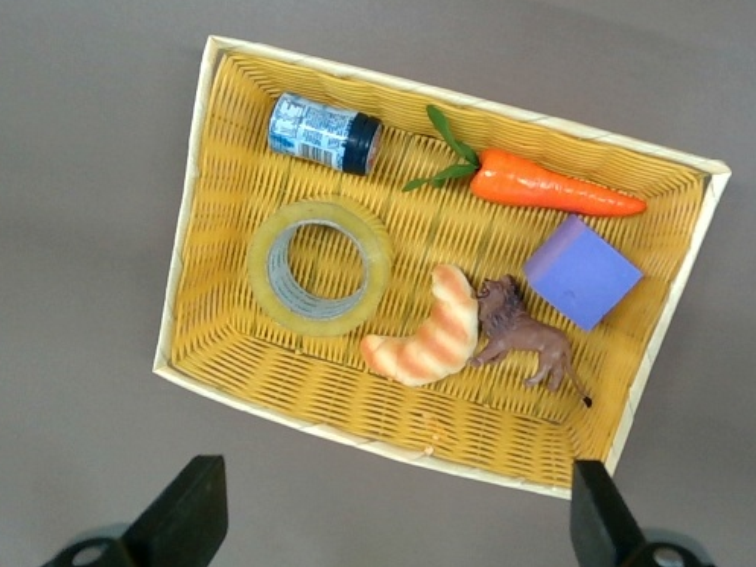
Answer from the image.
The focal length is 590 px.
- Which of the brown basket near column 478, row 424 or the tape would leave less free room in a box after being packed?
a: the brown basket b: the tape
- a
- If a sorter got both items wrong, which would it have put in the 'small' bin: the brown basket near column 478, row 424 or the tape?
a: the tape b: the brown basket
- b
